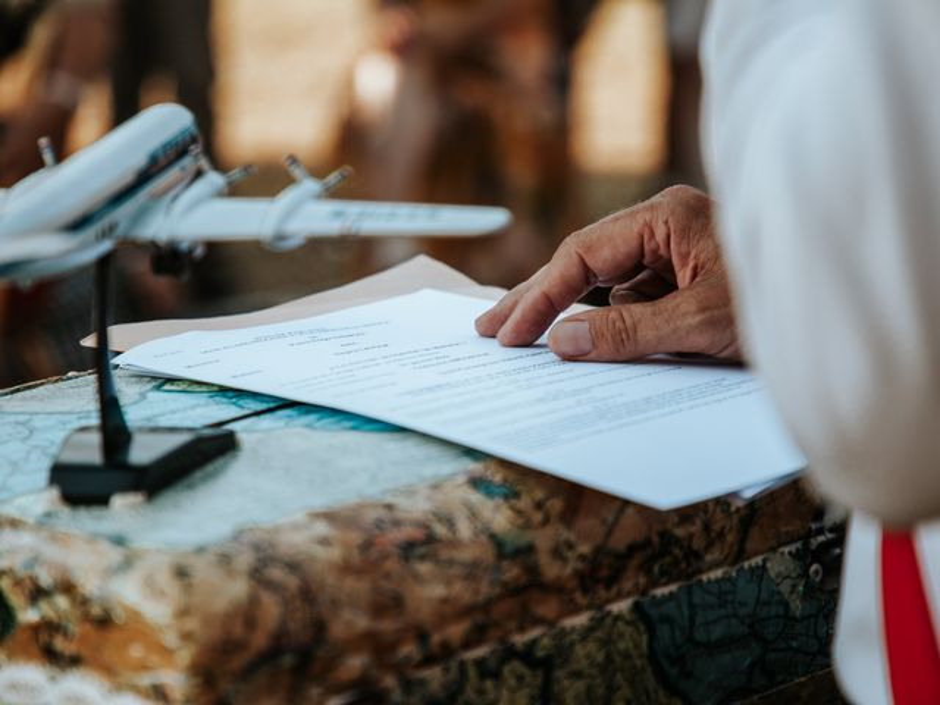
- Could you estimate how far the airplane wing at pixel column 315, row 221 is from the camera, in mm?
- Maybe 1052 mm.
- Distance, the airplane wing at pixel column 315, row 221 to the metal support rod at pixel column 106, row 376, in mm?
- Somewhere around 129 mm.
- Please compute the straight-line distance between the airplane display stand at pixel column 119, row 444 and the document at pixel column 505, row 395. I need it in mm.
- Estimated: 208 mm.
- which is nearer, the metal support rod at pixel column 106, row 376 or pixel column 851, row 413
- Going with pixel column 851, row 413.
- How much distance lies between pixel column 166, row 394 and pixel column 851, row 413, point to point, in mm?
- Close to 443 mm.
